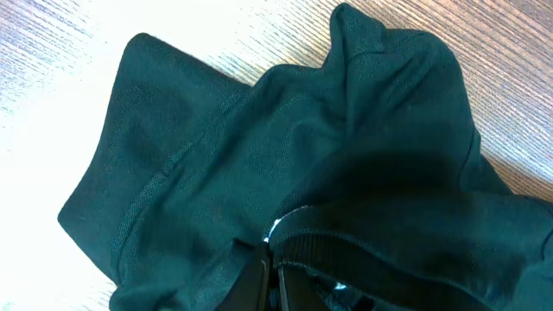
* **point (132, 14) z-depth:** 160 millimeters
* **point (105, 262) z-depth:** 171 millimeters
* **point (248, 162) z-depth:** 171 millimeters
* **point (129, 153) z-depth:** 163 millimeters
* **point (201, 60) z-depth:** 166 millimeters
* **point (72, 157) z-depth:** 187 millimeters
